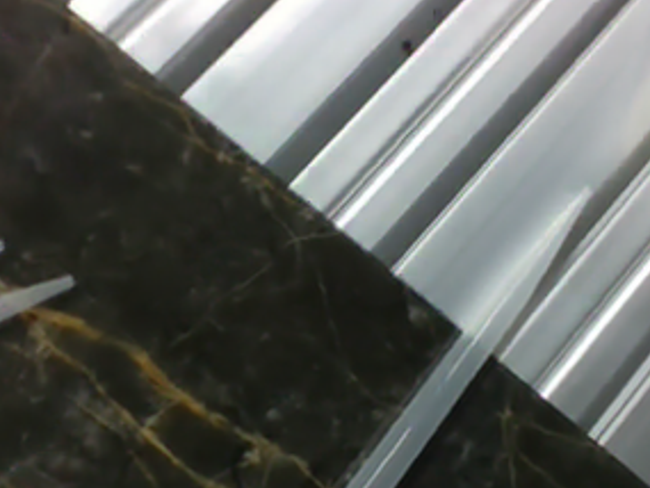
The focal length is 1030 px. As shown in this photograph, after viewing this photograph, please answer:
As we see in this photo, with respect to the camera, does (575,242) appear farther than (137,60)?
Yes

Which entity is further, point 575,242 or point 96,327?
point 575,242

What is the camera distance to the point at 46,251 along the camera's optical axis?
278 millimetres

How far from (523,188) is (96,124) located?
127mm

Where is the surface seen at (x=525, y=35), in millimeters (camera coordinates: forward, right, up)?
(322, 62, 65)

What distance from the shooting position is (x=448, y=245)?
305mm

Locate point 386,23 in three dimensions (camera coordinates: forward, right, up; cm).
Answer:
(31.2, 1.9, 6.6)

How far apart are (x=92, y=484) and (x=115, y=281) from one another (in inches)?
2.13

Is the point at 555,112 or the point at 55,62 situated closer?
the point at 55,62

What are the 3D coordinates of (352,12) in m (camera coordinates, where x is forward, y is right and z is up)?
(0.311, 0.008, 0.069)

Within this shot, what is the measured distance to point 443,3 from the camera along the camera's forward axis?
318 millimetres

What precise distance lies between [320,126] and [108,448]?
0.11 metres

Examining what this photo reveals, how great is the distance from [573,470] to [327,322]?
0.280 feet

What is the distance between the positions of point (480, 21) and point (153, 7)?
0.325 feet

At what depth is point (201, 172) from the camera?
291mm

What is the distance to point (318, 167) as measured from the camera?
300mm

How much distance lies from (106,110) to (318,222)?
67mm

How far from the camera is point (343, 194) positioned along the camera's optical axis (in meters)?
0.30

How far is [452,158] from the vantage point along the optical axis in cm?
31.0

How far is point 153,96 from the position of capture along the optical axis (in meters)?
0.29

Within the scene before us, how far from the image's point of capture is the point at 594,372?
308 mm
